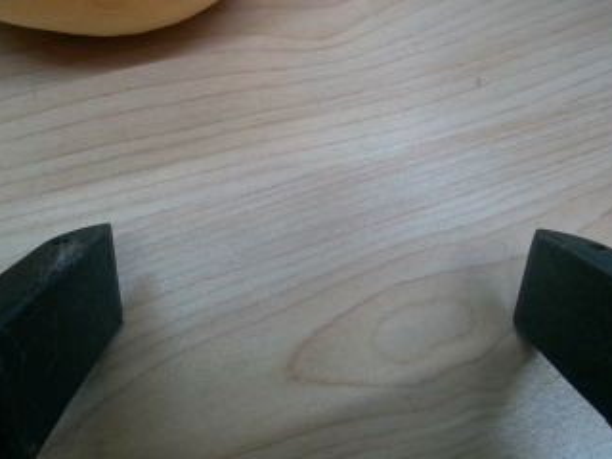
Depth order question: does the spot at pixel x=188, y=138 come after the spot at pixel x=544, y=429 going away from the camera?
1. No
2. Yes
=> 2. Yes
From this vantage point, how far off is the spot at pixel x=417, y=182?
1. 0.114 metres
2. 0.177 metres
=> 1. 0.114 metres
Let me know the depth of the spot at pixel x=218, y=417.
1. 0.047 metres
2. 0.086 metres
3. 0.026 metres
4. 0.014 metres
=> 2. 0.086 metres
